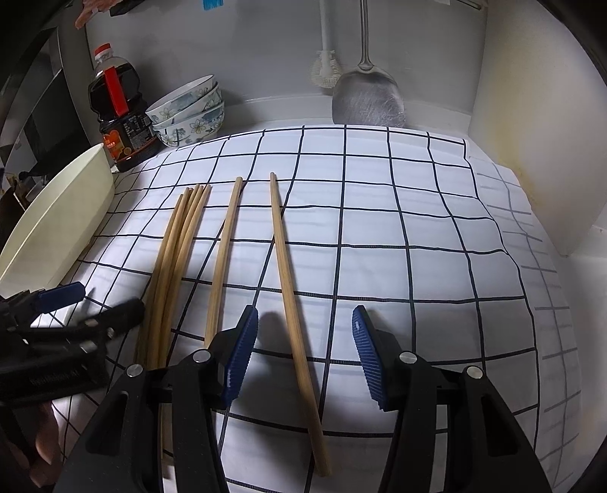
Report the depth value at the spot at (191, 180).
0.233 m.
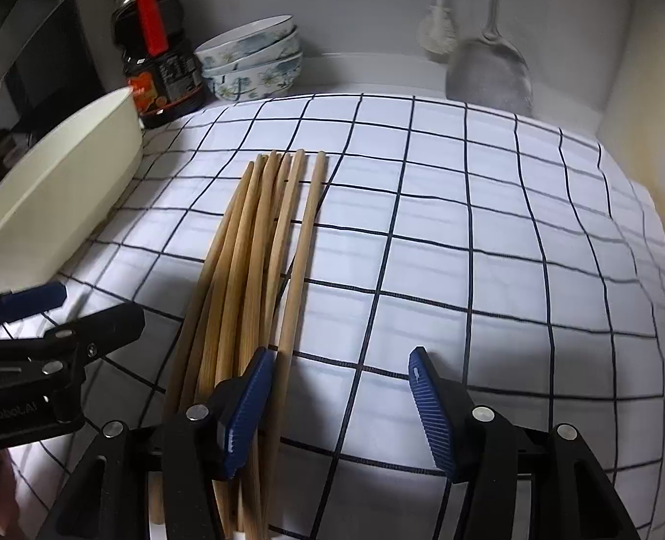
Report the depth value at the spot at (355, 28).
0.280 m.
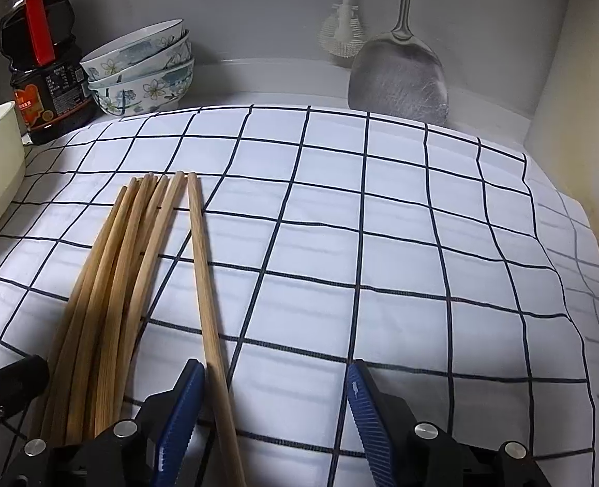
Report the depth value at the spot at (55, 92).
0.260 m.
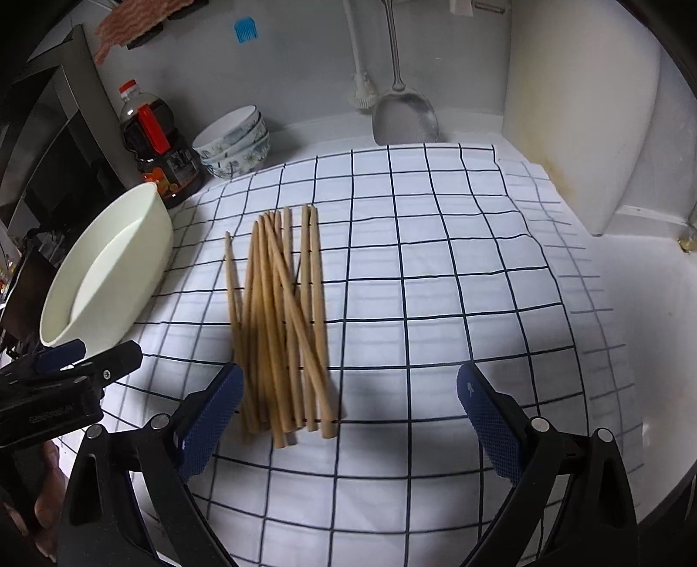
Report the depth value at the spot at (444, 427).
0.153 m.
